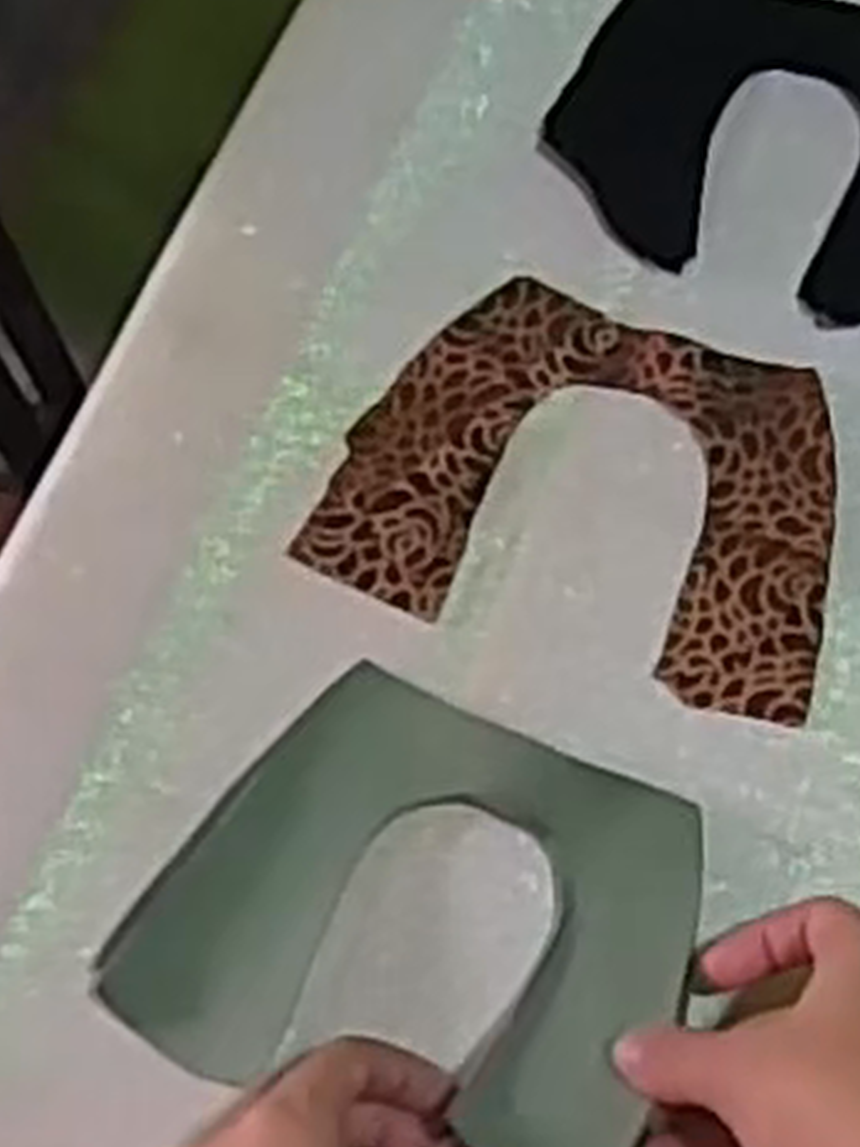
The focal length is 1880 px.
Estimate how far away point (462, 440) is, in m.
0.601
